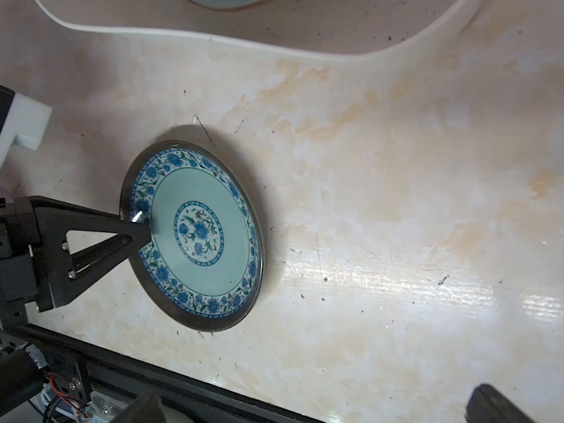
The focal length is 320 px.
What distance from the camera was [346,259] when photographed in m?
0.220

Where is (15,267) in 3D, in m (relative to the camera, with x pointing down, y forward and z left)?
(0.036, 0.230, 0.174)

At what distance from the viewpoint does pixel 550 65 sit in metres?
0.144

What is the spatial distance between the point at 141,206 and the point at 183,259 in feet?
0.190

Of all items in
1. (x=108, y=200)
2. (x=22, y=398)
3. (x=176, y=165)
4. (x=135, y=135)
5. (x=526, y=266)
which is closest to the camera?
(x=526, y=266)

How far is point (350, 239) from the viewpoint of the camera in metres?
0.215

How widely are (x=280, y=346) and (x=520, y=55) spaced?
247mm

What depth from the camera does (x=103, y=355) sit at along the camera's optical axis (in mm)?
405

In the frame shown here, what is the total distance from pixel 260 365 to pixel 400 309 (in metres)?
0.142

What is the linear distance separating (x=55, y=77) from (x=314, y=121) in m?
0.277

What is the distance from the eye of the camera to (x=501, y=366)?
179 mm

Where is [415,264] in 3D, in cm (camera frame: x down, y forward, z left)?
(3.2, 19.5, -8.7)

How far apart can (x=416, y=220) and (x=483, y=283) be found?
0.174ft

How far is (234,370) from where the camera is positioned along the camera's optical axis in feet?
0.985

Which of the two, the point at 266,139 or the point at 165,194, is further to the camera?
the point at 165,194

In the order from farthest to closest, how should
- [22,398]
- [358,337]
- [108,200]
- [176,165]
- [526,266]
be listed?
[22,398] > [108,200] > [176,165] > [358,337] > [526,266]

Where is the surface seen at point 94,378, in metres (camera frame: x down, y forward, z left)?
(0.203, 0.432, 0.238)

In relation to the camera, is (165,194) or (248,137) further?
(165,194)

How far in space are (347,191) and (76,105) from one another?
279 millimetres

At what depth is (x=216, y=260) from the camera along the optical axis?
0.915ft

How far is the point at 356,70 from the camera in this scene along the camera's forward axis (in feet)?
0.629

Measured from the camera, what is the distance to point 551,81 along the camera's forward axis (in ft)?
0.474

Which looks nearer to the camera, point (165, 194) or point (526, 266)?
point (526, 266)
